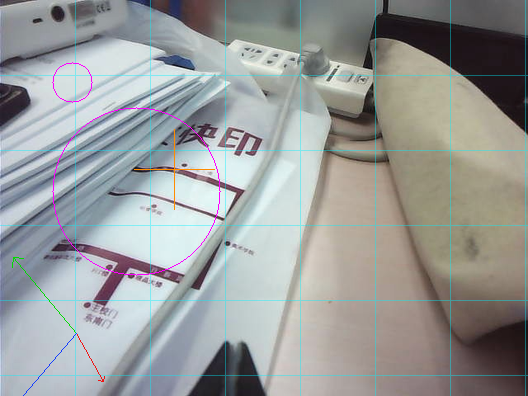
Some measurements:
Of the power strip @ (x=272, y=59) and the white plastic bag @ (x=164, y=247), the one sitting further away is the power strip.
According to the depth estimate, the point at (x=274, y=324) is 22.6 centimetres from the camera.
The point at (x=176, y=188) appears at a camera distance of 28.8 centimetres.
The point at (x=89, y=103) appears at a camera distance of 26.5 centimetres.
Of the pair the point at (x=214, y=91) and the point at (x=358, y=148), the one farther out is the point at (x=358, y=148).
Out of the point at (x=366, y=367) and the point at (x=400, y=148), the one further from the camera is the point at (x=400, y=148).
